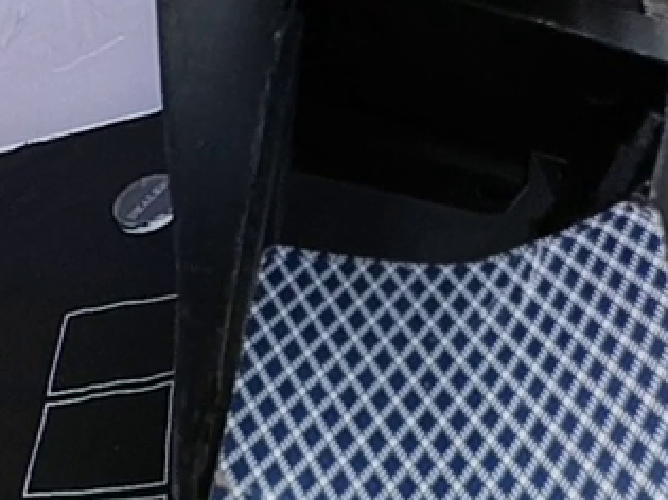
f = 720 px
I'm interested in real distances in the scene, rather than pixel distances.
A straight line from the point at (503, 227) to the point at (609, 369) would be 0.067 metres long.
From the viewpoint of this photo, the point at (658, 445) is 0.074 metres away.
The point at (51, 251) appears at a camera distance of 0.555 metres.
The 3D distance between the point at (7, 293) and the point at (666, 318) comes to 0.539 metres.
Measured in 3D, the distance from the point at (435, 68) to the point at (51, 251) is 0.505 metres.
The point at (609, 369) lies at roughly 0.081 metres from the camera.
Seen from the camera, the point at (503, 227) lies at a depth of 0.145 metres.
